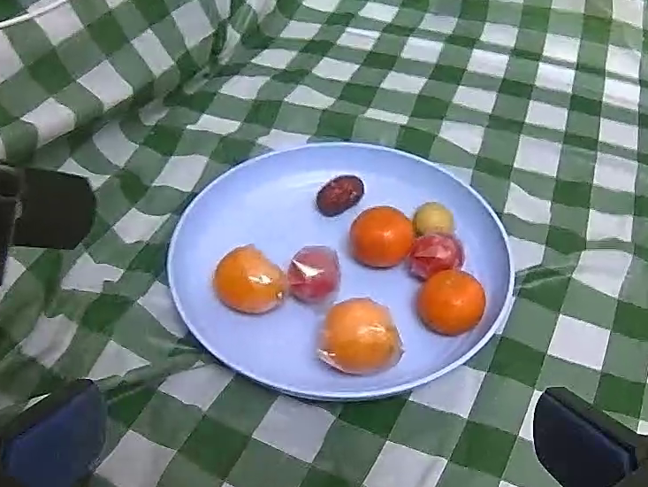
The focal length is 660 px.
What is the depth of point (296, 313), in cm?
36.6
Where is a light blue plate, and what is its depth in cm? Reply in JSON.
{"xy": [260, 202], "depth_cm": 42.7}
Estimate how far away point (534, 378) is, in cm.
33.5
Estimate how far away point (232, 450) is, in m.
0.31
